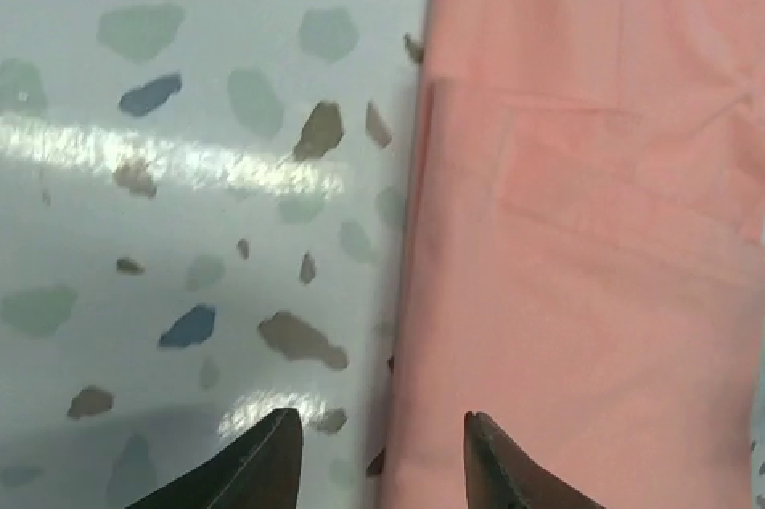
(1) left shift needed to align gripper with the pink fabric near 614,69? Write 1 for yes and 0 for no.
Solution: 0
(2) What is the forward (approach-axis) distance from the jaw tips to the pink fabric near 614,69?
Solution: 6.1 in ahead.
